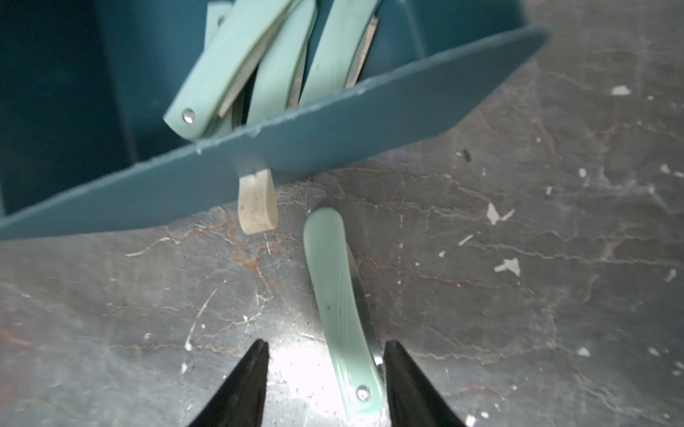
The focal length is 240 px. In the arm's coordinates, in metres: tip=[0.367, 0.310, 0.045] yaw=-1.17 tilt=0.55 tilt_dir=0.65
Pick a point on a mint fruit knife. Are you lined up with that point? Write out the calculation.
Mint fruit knife: pixel (339, 296)
Where the gripper would land: (338, 324)
Gap right in the image ≈ 0.000 m
Gap up in the image ≈ 0.013 m
Image right, in the arm's axes = (cos(yaw), sin(yaw)) = (cos(-1.17), sin(-1.17)) = (0.390, -0.921)
Image up, in the arm's axes = (-sin(yaw), cos(yaw)) = (0.921, 0.390)
Move = gap right * image right + gap up * image up = 0.000 * (0.390, -0.921) + 0.013 * (0.921, 0.390) = (0.012, 0.005) m
Target = tip + move = (0.367, 0.310) + (0.012, 0.005) = (0.379, 0.315) m
Length of the move = sqrt(0.012^2 + 0.005^2) = 0.013 m
Lined up (within 0.02 m)? 0.013 < 0.02, so yes
